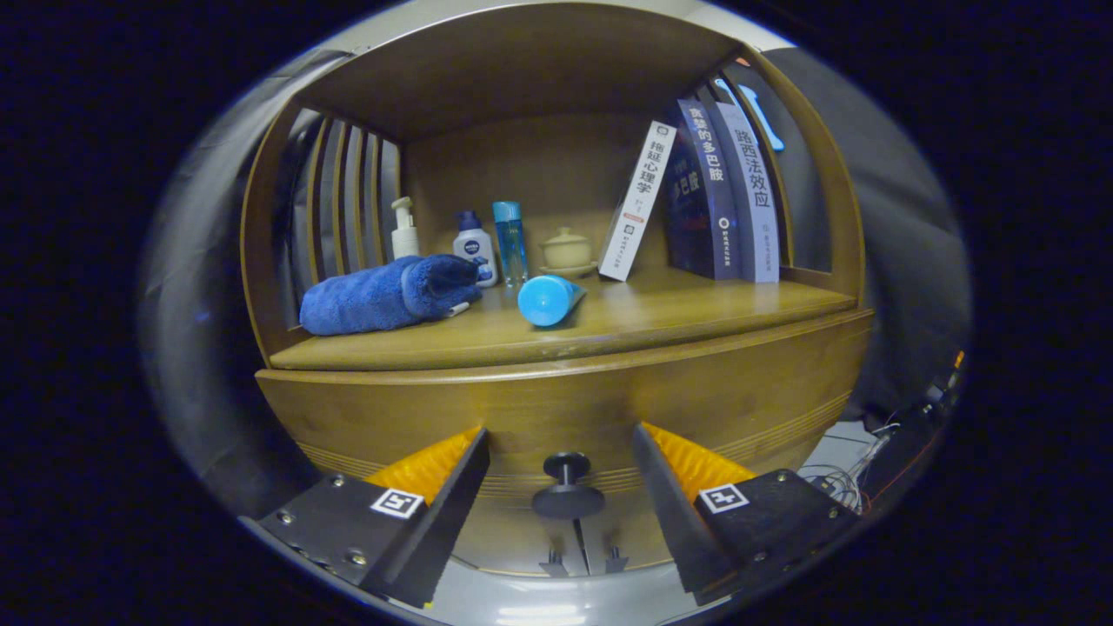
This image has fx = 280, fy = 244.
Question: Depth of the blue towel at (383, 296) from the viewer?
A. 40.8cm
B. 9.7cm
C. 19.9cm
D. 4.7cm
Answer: C

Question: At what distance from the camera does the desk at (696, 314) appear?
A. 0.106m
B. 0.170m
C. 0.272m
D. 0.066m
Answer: B

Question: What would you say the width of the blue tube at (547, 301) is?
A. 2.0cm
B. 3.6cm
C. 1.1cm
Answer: B

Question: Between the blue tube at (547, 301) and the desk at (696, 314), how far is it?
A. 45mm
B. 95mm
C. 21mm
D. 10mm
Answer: B

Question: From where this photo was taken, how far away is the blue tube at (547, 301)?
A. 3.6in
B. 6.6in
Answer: B

